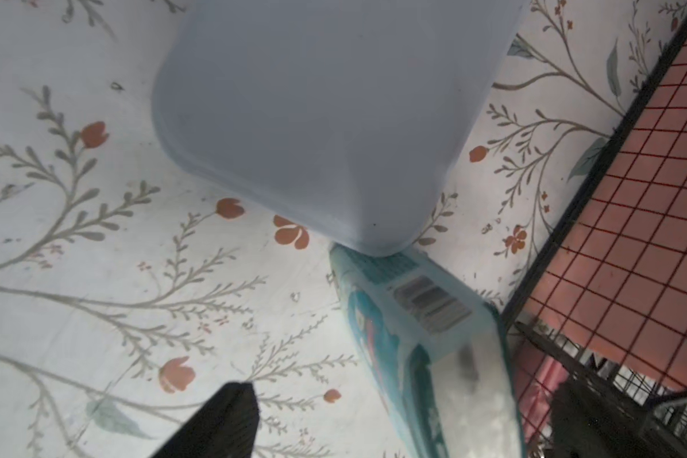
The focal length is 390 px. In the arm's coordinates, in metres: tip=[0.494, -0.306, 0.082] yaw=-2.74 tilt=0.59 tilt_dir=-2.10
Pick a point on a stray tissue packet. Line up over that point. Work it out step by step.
Stray tissue packet: pixel (423, 350)
Spot straight below the gripper: (397, 400)
Gap right in the image ≈ 0.002 m
Gap up in the image ≈ 0.017 m
Image right, in the arm's axes = (cos(yaw), sin(yaw)) = (cos(-2.74), sin(-2.74)) = (-0.920, -0.391)
Image up, in the arm's axes = (-sin(yaw), cos(yaw)) = (0.391, -0.920)
Move = gap right × image right + gap up × image up = 0.002 × (-0.920, -0.391) + 0.017 × (0.391, -0.920) = (0.005, -0.016) m
New position = tip + move = (0.494, -0.306) + (0.005, -0.016) = (0.499, -0.322) m
Length of the move = √(0.005² + (-0.016)²) = 0.017 m
Lined up before the move (within 0.02 m)? 0.017 < 0.02, so yes
